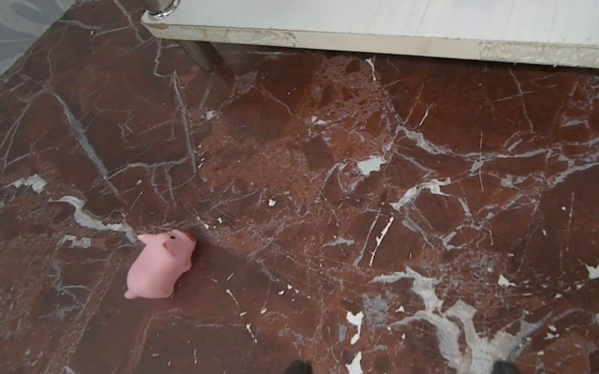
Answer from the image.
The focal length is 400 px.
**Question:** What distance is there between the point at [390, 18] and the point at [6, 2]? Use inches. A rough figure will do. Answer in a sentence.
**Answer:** The segment joining the point at [390, 18] and the point at [6, 2] has a length of 25 in.

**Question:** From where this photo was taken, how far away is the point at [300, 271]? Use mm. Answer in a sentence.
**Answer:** The point at [300, 271] has a depth from the camera of 278 mm.

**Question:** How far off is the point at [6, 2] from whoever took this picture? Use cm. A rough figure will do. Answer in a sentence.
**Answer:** The point at [6, 2] is at a depth of 67 cm.

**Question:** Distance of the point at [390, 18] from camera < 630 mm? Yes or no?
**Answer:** yes

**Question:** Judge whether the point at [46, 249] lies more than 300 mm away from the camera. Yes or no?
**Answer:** yes

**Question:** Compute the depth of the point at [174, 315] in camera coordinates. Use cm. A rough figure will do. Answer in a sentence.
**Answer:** In camera coordinates, the point at [174, 315] has a depth of 31 cm.

